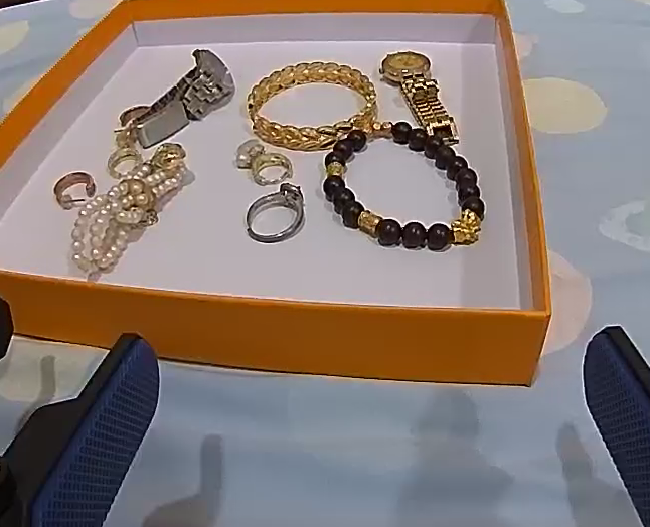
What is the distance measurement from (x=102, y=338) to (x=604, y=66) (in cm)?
25.3

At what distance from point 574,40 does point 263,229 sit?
199mm

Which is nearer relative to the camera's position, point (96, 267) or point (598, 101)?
point (96, 267)

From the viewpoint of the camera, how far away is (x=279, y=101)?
10.79 inches

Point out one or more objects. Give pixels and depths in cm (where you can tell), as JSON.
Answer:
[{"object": "gold watch", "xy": [420, 97], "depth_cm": 25.7}, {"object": "orange box lid", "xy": [269, 323], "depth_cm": 15.7}, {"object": "silver watch", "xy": [188, 97], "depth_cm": 26.6}, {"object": "gold bangle", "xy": [314, 107]}, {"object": "dark bead bracelet", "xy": [404, 187]}, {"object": "silver ring", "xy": [276, 212]}]

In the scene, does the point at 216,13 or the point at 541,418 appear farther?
the point at 216,13

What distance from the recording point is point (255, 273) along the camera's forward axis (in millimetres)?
203

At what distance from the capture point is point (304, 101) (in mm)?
272

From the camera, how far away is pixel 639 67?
0.888 ft

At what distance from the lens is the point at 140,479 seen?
0.509 feet

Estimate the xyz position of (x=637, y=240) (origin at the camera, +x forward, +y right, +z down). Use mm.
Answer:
(193, 105, -5)

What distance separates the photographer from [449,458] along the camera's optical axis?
0.495ft

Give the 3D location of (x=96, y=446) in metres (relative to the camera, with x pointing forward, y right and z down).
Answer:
(0.090, -0.036, 0.029)

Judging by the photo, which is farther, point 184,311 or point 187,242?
point 187,242

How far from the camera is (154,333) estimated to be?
0.171 m

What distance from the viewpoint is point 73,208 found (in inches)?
9.25

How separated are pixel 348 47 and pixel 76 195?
0.153 meters

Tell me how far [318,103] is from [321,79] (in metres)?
0.019
